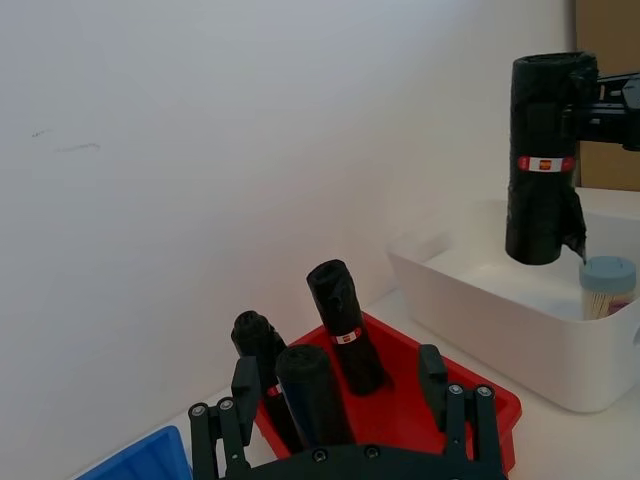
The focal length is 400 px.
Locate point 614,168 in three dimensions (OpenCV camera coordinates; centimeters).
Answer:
(56.6, -12.7, 75.4)

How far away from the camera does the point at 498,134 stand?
2.343 feet

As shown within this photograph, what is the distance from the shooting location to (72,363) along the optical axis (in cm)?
43.5

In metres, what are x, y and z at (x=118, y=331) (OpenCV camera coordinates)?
(-0.235, 0.113, 0.454)

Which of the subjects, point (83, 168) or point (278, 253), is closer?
point (83, 168)

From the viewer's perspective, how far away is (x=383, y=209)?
61.6cm

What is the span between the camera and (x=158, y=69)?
0.430 metres

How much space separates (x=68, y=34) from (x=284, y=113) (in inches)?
9.48

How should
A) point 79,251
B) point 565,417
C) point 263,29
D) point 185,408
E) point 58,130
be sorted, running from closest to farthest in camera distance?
point 565,417 < point 58,130 < point 79,251 < point 263,29 < point 185,408

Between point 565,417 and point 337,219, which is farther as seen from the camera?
point 337,219

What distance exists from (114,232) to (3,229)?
0.098m

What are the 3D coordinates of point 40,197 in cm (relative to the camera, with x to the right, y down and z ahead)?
(-28.6, -3.7, 39.7)

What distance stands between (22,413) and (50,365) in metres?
0.056

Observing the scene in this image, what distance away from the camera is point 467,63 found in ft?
2.127

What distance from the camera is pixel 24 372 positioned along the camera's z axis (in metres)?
0.414

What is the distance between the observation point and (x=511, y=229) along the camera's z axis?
32.9cm

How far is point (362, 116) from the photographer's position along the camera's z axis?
0.569m

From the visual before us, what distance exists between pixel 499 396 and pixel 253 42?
457 mm

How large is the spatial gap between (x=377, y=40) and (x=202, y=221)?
0.353 meters

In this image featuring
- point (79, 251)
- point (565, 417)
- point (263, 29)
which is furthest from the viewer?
point (263, 29)

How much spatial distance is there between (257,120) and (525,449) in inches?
17.62

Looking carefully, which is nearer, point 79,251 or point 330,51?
point 79,251

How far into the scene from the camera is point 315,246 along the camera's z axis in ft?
1.861
